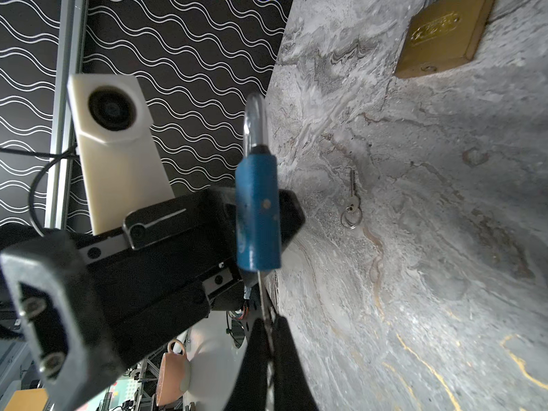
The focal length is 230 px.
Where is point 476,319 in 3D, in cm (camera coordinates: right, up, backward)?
(11.6, -6.1, -13.6)

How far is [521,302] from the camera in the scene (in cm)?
12.1

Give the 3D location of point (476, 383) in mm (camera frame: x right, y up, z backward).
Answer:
(112, -92, -131)

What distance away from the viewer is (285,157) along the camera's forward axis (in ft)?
1.284

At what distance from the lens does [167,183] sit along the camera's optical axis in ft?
0.495

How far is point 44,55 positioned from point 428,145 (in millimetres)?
653

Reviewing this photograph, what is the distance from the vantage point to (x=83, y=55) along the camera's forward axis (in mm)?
448

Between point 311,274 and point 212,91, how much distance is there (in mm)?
480

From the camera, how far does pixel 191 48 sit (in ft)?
1.672

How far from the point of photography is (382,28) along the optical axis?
0.239 metres

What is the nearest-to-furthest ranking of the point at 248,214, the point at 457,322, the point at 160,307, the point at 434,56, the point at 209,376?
the point at 248,214 < the point at 160,307 < the point at 457,322 < the point at 434,56 < the point at 209,376

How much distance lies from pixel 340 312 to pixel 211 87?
535mm

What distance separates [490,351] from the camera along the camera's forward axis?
5.05 inches

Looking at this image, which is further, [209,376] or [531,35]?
[209,376]

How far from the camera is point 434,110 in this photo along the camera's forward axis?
177mm

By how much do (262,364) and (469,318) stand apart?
0.451ft

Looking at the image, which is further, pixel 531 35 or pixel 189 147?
pixel 189 147

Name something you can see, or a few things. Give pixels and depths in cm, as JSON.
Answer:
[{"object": "blue padlock", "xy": [258, 213], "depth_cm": 7.0}]
